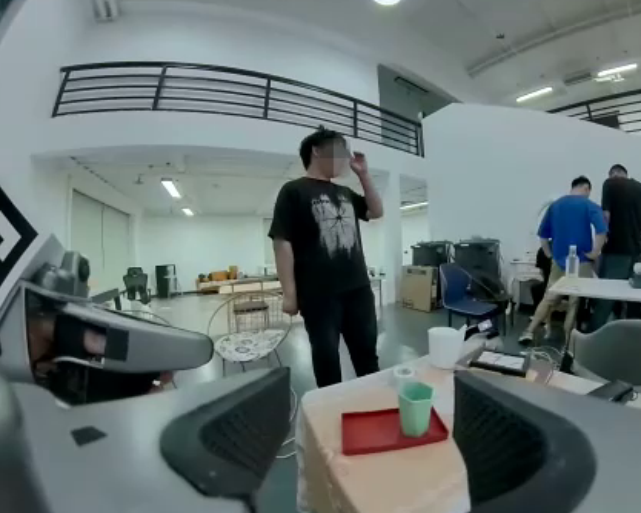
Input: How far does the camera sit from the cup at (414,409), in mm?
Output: Close to 332 millimeters.
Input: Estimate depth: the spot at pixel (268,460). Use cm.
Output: I'd say 7.2 centimeters.
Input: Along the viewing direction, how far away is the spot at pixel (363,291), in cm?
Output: The camera is 109.0 centimeters from the spot at pixel (363,291).
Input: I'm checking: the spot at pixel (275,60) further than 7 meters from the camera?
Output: No
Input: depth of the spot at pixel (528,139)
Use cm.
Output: Somewhere near 213.1 centimeters.
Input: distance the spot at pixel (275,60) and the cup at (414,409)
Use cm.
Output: Estimated: 428.5 centimeters.
